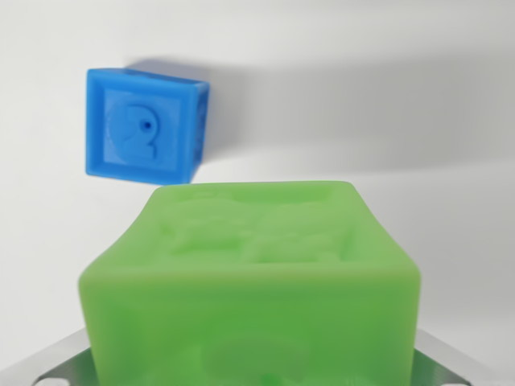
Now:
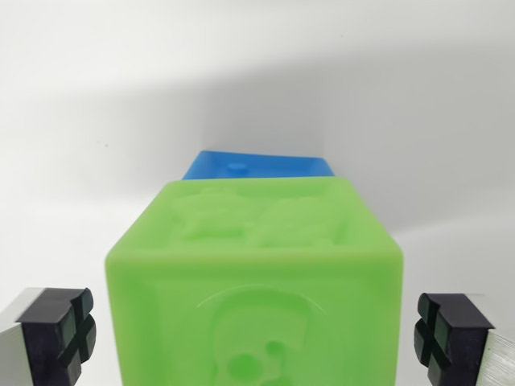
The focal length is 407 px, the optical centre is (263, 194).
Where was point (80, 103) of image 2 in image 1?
[40, 27]
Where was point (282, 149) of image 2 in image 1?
[180, 73]
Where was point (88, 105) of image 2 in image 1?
[46, 29]
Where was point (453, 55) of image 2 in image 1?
[296, 17]
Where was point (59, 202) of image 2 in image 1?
[21, 98]
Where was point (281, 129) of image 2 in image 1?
[180, 58]
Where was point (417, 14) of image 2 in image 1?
out of view
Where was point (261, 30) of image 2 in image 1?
out of view
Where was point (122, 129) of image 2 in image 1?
[68, 48]
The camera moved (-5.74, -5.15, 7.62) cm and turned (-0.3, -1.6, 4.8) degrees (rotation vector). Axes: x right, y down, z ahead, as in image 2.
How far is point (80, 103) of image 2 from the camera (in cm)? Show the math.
Match in image 1: (40, 27)
Lens distortion: small
With the camera's turn undone = (40, 27) rotated by (0.3, 1.6, -4.8) degrees = (41, 46)
Shift in y = 46 - 103 = -57 px
Pixels from centre = 46 - 194 = -148 px
Depth = (focal length × move down - pixels from centre × move ahead) / shift = (407 × (-5.15) - (-148) × 7.62) / (-57) = (-2096.05 - (-1127.76)) / (-57) = -968.29 / (-57) = 17.0 cm
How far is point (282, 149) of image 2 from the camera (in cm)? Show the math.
Match in image 1: (180, 73)
Lens distortion: small
With the camera's turn undone = (180, 73) rotated by (0.3, 1.6, -4.8) degrees = (182, 78)
Shift in x = 182 - 282 = -100 px
Pixels from centre = 182 - 263 = -81 px
Depth = (focal length × move right - pixels from centre × move ahead) / shift = (407 × (-5.74) - (-81) × 7.62) / (-100) = (-2336.18 - (-617.22)) / (-100) = -1718.96 / (-100) = 17.2 cm
